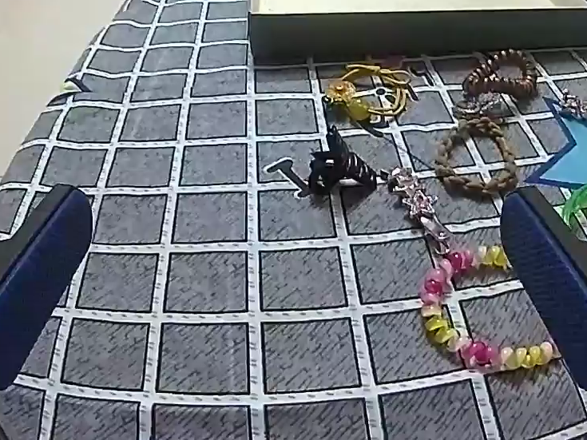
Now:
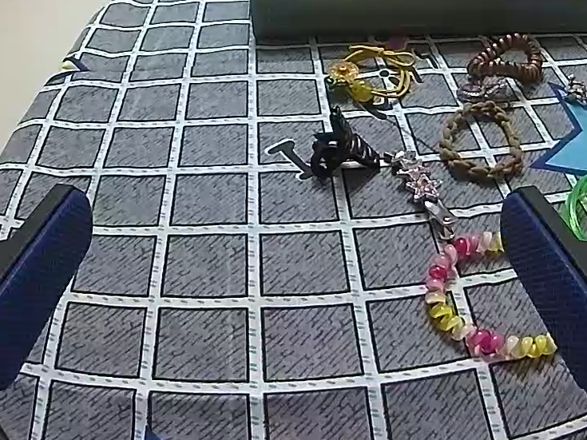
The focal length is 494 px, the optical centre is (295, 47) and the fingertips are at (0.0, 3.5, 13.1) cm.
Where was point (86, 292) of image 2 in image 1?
[90, 308]
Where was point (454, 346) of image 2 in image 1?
[449, 357]
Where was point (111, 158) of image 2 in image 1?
[113, 178]
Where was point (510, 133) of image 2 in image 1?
[505, 149]
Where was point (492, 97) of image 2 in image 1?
[487, 113]
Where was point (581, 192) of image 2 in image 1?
[575, 205]
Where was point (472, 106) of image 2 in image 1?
[467, 123]
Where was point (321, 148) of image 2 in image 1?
[318, 166]
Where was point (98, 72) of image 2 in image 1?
[99, 92]
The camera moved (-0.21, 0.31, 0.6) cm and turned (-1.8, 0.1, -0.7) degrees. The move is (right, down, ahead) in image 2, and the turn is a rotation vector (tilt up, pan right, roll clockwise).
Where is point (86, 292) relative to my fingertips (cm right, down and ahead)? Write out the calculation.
Match in image 1: (90, 308)
Lens distortion: too large to triangulate
Depth by eye: about 18.3 cm
Right of the camera: about -9.1 cm
Down from the camera: about 10.7 cm
From the fingertips = (right, down, depth) - fingertips = (-9.1, 10.7, 18.3) - (0.0, 3.5, 13.1) = (-9.1, 7.2, 5.2) cm
If I closed now, would that point be between the fingertips? no
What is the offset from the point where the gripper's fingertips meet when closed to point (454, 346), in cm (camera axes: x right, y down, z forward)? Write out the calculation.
Match in image 1: (449, 357)
Lens distortion: noticeable, but triangulation still works here
Without the rotation = (449, 357) rotated by (1.8, -0.1, 0.7) degrees = (442, 337)
Parallax in x = 442 - 454 = -12 px
Pixels from centre = 442 - 295 = 147 px
Depth = (focal length * move right - pixels from centre * move ahead) / parallax = (494 * (-0.21) - 147 * 0.6) / (-12) = (-103.74 - 88.2) / (-12) = -191.94 / (-12) = 16.0 cm
Right of the camera: about 6.2 cm
Down from the camera: about 11.6 cm
From the fingertips = (right, down, depth) - fingertips = (6.2, 11.6, 16.0) - (0.0, 3.5, 13.1) = (6.2, 8.1, 2.9) cm
If I closed now, would that point be between the fingertips? no
